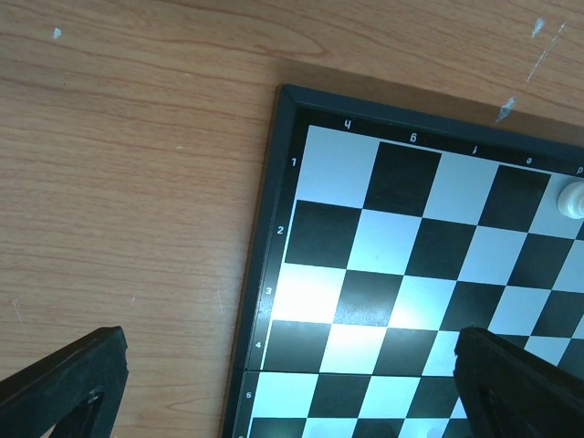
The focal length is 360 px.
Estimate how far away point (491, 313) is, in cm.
20.0
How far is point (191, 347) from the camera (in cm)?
19.5
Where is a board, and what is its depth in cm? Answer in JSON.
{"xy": [411, 228], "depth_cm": 17.4}
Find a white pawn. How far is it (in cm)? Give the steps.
Pixel: (570, 203)
Edge pixels: (570, 183), (570, 217)
Size in the image = 217 - 183 = 34 px
Actual size ≈ 1.7 cm
Distance = focal length × actual size / size in the image = 360 × 1.7 / 34 = 18.0 cm
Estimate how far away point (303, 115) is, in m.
0.148
